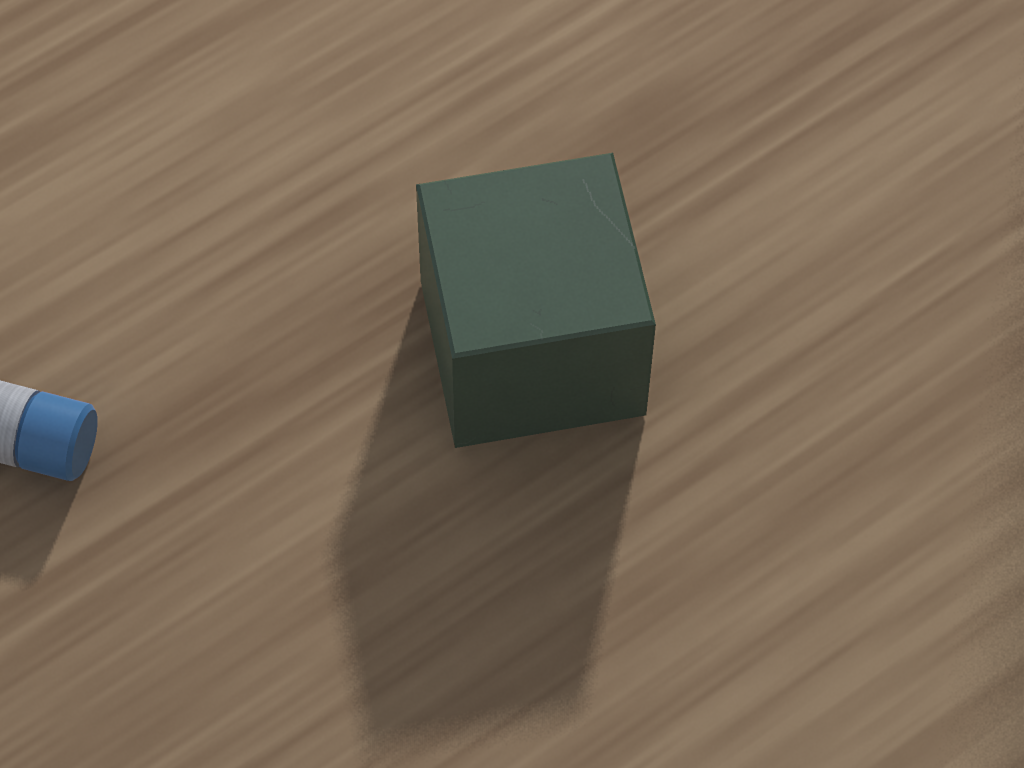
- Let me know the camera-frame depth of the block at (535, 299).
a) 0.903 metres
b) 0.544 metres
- b
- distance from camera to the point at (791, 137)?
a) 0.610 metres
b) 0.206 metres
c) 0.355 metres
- a
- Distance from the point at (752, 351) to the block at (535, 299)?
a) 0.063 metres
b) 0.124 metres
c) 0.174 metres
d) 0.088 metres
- a
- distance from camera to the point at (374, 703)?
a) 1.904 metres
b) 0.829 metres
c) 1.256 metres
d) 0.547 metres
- d
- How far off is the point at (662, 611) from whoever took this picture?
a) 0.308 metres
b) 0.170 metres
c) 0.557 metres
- c
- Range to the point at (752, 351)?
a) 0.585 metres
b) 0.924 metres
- a
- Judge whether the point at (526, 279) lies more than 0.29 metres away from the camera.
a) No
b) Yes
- b
